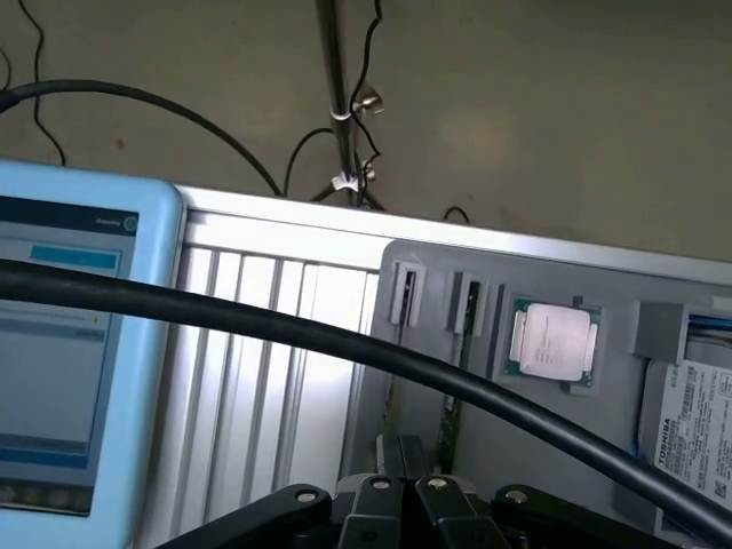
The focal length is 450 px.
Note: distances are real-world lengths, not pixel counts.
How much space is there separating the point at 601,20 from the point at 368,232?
50.54 inches

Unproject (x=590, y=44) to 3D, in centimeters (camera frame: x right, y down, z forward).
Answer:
(59.9, -62.6, 118.2)

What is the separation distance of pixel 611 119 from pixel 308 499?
4.408 feet

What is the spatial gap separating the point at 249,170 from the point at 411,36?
0.548 metres

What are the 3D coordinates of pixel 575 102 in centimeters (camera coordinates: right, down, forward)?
(55.4, -46.6, 117.3)

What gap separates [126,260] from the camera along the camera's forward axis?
0.815 ft

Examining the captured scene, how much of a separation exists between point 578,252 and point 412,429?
0.152 meters

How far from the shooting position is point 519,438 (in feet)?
0.896

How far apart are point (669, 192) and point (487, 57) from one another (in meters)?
0.592

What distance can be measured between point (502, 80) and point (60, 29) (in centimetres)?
115.2

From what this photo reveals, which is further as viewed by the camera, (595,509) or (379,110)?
(379,110)

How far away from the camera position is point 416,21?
1.166 m

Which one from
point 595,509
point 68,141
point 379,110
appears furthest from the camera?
point 68,141

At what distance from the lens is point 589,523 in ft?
0.311

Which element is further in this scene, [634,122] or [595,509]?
[634,122]

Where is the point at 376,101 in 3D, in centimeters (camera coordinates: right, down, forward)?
(1.2, -18.6, 46.9)

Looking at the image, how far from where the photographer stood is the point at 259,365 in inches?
11.01

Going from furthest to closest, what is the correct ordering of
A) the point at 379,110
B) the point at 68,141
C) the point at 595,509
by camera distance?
the point at 68,141, the point at 379,110, the point at 595,509

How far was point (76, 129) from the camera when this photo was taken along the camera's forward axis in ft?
3.692

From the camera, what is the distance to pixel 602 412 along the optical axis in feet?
0.901

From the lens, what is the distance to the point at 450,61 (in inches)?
45.93

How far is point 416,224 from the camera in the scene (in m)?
0.283

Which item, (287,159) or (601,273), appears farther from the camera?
(287,159)
